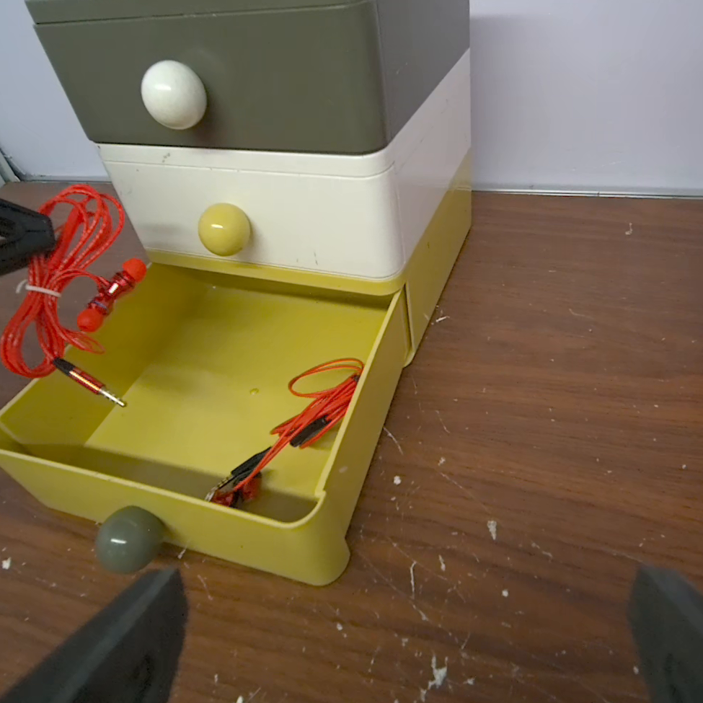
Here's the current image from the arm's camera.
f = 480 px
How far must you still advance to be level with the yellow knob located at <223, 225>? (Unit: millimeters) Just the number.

210

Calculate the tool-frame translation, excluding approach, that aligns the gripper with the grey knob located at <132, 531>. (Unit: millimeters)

left by 126 and down by 101

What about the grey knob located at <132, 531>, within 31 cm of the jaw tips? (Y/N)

Y

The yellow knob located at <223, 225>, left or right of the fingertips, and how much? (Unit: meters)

left by 0.10

